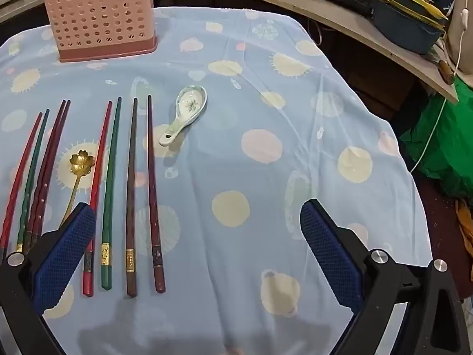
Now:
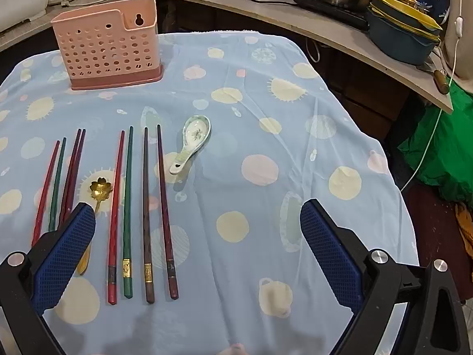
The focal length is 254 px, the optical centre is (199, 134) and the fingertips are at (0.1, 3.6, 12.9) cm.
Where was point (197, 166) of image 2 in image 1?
[191, 140]
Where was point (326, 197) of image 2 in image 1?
[336, 178]
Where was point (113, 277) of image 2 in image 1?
[89, 264]
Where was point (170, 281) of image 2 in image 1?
[156, 271]
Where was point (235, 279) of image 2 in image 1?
[234, 270]
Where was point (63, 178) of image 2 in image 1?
[42, 152]
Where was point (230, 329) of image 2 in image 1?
[227, 332]
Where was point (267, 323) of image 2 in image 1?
[270, 323]
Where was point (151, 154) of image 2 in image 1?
[139, 125]
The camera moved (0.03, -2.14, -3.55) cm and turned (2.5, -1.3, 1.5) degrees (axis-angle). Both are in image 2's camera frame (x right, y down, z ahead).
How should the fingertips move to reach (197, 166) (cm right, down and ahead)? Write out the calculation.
Match in image 1: (191, 140)
Lens distortion: small
Corrected for the turn = (191, 140) rotated by (-2.5, 1.3, -1.5) degrees = (197, 151)
Disparity in y = 151 − 166 = -15 px
Pixels from centre = 151 − 134 = 17 px
Depth = (focal length × move down − pixels from centre × move ahead) / disparity = (254 × (-2.14) − 17 × (-3.55)) / (-15) = (-543.56 − (-60.35)) / (-15) = -483.21 / (-15) = 32.2 cm
Right of the camera = (x − centre x) × depth / focal length = (197 − 199) × 32.2 / 254 = -0.3 cm
Down from the camera = (y − centre y) × depth / focal length = (166 − 134) × 32.2 / 254 = 4.1 cm
From the fingertips = (right, down, depth) − fingertips = (-0.3, 4.1, 32.2) − (0.1, 3.6, 12.9) = (-0.4, 0.5, 19.3) cm
If I closed now, would that point be between the fingertips? no
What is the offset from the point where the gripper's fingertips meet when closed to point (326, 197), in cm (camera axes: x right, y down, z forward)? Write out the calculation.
Match in image 1: (336, 178)
Lens distortion: large, but it has little effect on this depth
Corrected for the turn = (336, 178) rotated by (-2.5, 1.3, -1.5) degrees = (346, 186)
Disparity in x = 346 − 326 = 20 px
Pixels from centre = 346 − 199 = 147 px
Depth = (focal length × move right − pixels from centre × move ahead) / disparity = (254 × 0.03 − 147 × (-3.55)) / 20 = (7.62 − (-521.85)) / 20 = 529.47 / 20 = 26.5 cm
Right of the camera ≈ 15.0 cm
Down from the camera ≈ 7.3 cm
From the fingertips = (right, down, depth) − fingertips = (15.0, 7.3, 26.5) − (0.1, 3.6, 12.9) = (14.9, 3.7, 13.6) cm
If I closed now, would that point be between the fingertips? no
